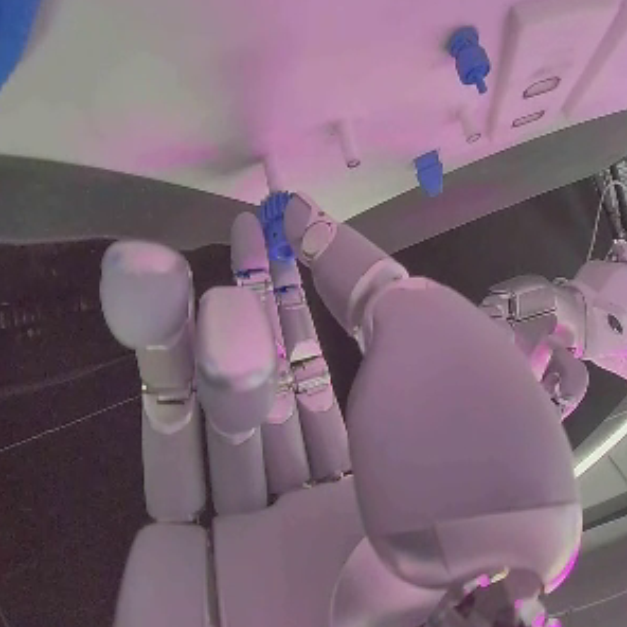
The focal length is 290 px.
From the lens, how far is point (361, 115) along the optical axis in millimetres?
131

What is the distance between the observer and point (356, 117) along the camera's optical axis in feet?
0.435

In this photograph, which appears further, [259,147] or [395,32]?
[259,147]

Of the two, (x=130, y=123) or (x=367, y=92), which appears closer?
(x=130, y=123)

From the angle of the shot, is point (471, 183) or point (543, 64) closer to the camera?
point (543, 64)

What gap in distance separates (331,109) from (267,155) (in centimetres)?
4.0

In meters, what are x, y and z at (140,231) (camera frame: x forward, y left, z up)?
(0.169, 0.115, 0.042)

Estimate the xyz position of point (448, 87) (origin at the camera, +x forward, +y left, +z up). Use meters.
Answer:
(0.119, -0.067, 0.095)

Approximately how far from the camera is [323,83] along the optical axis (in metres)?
0.104

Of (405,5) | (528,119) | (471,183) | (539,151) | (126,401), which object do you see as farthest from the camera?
(126,401)

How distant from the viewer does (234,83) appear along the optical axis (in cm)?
9.1

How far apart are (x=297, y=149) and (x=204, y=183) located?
5.4 cm

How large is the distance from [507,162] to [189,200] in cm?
30.3

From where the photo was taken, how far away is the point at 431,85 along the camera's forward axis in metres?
0.116

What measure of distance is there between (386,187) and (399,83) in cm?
12.9

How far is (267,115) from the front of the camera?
4.49 inches

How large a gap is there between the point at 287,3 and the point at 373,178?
159mm

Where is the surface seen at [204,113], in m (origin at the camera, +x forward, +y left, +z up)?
(0.100, 0.045, 0.063)

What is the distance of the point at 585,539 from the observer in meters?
1.649

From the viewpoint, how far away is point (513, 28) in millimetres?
74

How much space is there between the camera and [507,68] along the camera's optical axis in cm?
9.6

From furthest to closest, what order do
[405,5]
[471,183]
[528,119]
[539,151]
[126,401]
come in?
[126,401]
[471,183]
[539,151]
[528,119]
[405,5]

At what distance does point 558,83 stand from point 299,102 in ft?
0.487
